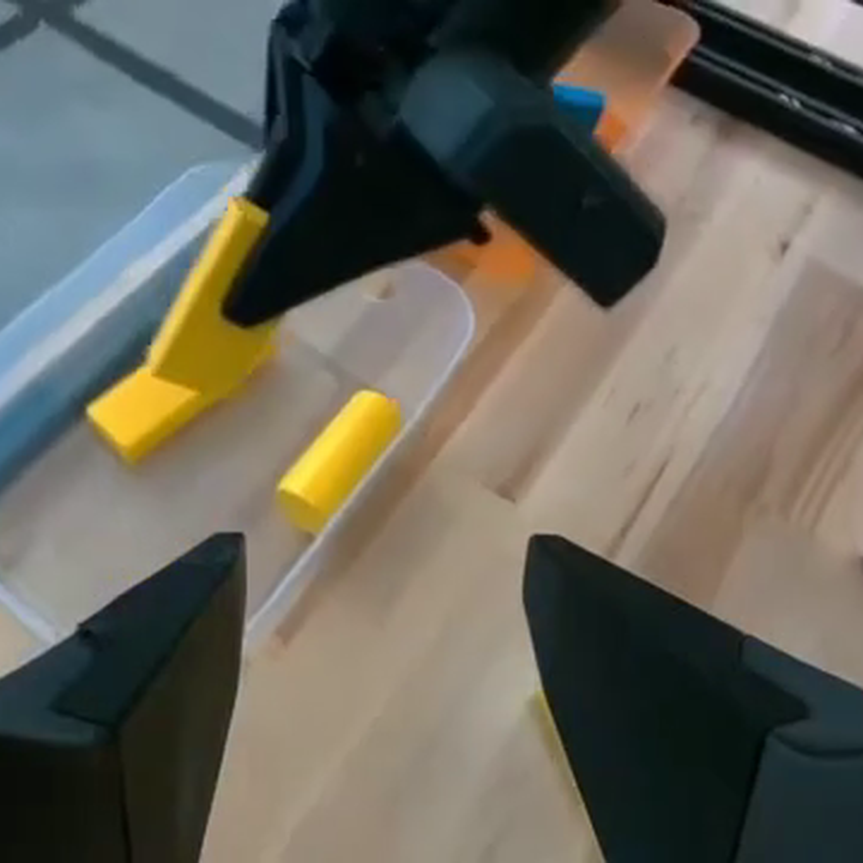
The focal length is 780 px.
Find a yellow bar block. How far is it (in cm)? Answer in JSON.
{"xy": [320, 480], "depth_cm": 31.8}
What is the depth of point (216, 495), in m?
0.341
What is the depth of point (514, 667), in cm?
31.6
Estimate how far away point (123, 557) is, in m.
0.324
